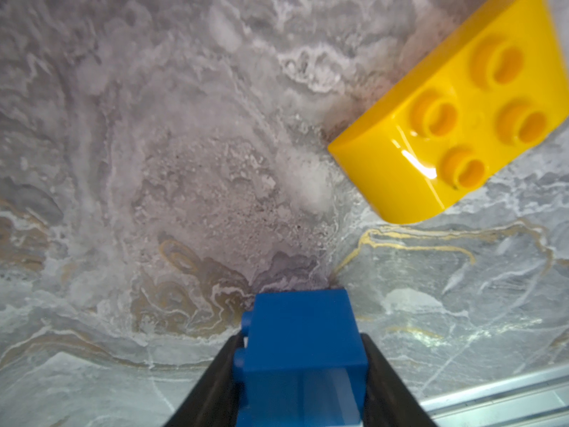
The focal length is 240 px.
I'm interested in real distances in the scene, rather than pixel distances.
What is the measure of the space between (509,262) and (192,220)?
0.427 ft

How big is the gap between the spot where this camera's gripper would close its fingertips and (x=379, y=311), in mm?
40

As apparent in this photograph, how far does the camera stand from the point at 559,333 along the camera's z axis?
4.40 inches

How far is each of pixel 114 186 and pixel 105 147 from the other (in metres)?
0.012

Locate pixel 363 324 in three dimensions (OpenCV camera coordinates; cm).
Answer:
(3.7, 4.8, 11.0)

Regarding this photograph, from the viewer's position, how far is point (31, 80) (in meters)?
0.073

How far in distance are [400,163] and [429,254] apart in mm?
52

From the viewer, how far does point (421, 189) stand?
65 mm

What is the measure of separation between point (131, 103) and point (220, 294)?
0.072m

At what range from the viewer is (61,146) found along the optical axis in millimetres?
80

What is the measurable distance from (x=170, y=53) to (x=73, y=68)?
2.8cm

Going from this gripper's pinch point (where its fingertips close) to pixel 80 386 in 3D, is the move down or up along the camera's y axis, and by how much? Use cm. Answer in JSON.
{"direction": "down", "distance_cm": 3.0}

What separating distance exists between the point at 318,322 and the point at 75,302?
3.94 inches

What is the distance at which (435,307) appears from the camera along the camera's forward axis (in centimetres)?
10.6

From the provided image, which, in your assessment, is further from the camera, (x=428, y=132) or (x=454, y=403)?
(x=454, y=403)

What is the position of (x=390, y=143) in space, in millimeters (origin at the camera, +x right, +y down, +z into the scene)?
(28, -17, 60)

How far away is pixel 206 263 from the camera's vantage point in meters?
0.097

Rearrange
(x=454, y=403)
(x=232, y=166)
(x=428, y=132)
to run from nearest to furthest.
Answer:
(x=428, y=132) < (x=232, y=166) < (x=454, y=403)

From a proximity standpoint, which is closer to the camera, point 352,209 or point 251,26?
point 251,26

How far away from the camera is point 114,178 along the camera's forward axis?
0.084 m

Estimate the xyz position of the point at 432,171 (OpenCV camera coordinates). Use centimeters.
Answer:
(4.0, -1.1, 6.2)

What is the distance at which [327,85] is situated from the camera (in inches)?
2.81

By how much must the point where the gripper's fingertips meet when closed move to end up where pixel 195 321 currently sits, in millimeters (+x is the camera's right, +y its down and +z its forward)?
(-44, -5, 15)

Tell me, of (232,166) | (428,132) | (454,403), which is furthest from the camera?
(454,403)

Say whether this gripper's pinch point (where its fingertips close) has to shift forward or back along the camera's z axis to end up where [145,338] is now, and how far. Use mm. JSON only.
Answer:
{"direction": "forward", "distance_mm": 19}

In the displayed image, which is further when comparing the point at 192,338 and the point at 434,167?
the point at 192,338

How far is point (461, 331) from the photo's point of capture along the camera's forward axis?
111 millimetres
